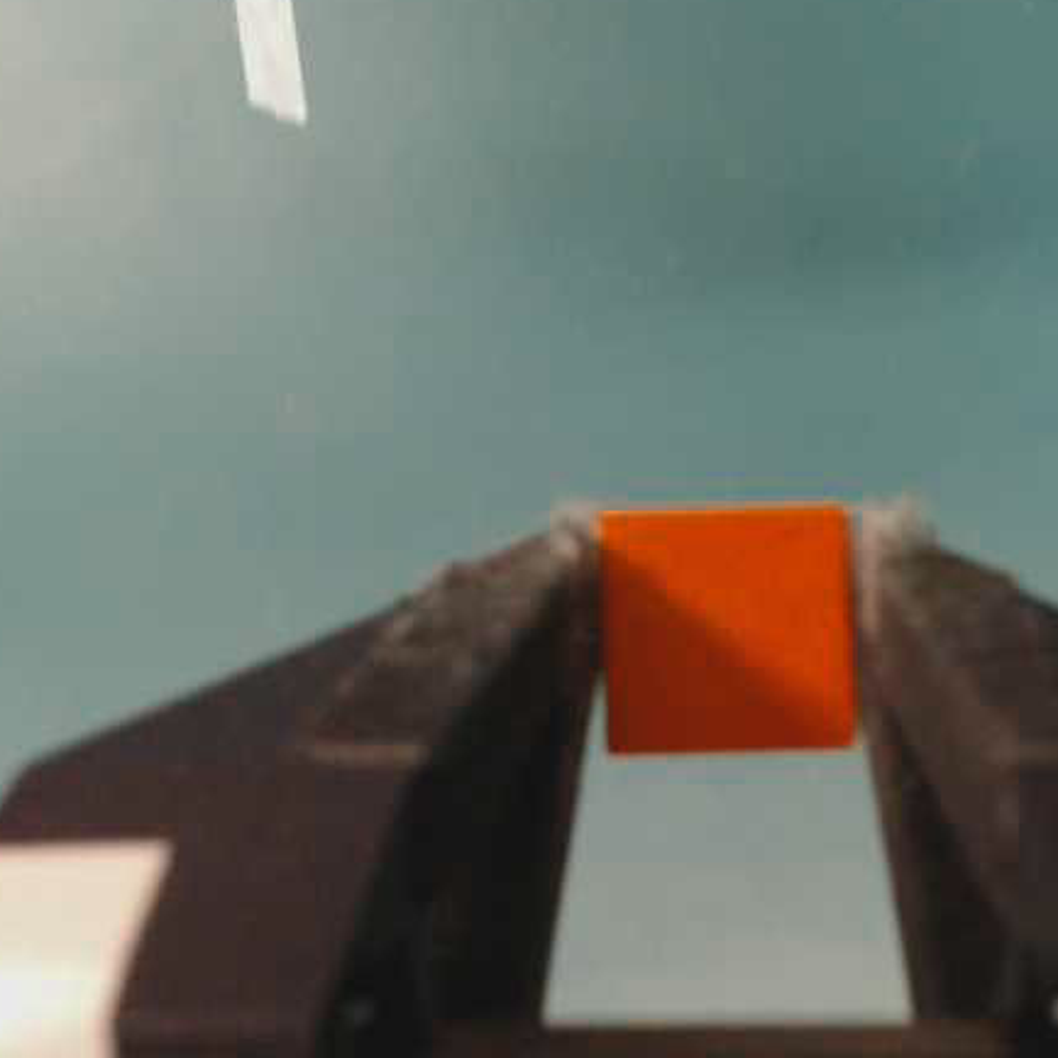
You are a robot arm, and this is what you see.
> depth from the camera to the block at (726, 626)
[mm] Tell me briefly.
Estimated at 154 mm.
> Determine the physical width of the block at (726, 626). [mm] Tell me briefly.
The block at (726, 626): about 24 mm.
